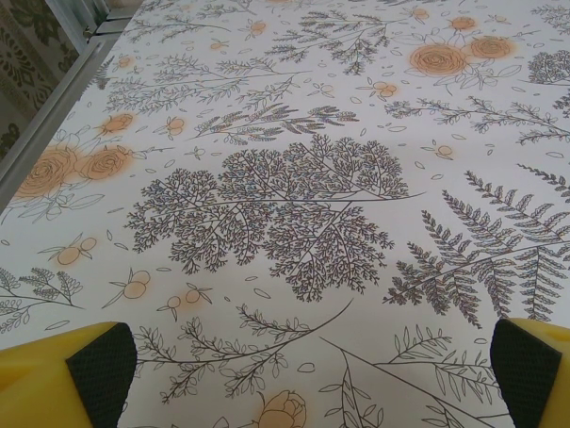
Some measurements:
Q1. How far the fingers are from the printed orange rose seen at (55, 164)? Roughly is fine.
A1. I'd put it at 23 cm.

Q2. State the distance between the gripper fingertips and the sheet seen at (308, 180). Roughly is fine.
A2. Approximately 13 cm.

